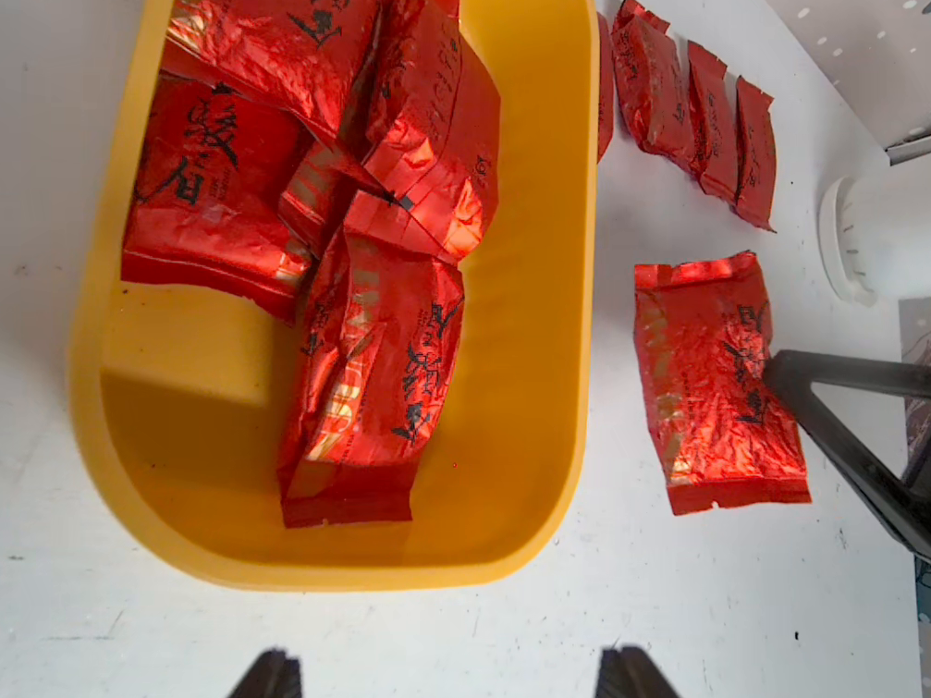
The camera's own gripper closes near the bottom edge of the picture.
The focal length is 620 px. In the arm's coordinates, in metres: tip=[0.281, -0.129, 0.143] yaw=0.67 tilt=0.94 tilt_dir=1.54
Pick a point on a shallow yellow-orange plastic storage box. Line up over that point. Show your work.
Shallow yellow-orange plastic storage box: at (178, 352)
Going straight down, the gripper lands at: (175, 561)
Gap right in the image ≈ -0.005 m
Gap up in the image ≈ 0.060 m
Image right, in the arm's axes = (cos(yaw), sin(yaw)) = (cos(0.67), sin(0.67)) = (0.784, 0.621)
Image up, in the arm's axes = (-sin(yaw), cos(yaw)) = (-0.621, 0.784)
Move = gap right × image right + gap up × image up = -0.005 × (0.784, 0.621) + 0.060 × (-0.621, 0.784) = (-0.041, 0.044) m
Goal = tip + move = (0.281, -0.129) + (-0.041, 0.044) = (0.240, -0.085) m
Length of the move = √((-0.041)² + 0.044²) = 0.060 m
Lined up before moving (within 0.02 m)? 0.060 ≥ 0.02, so no
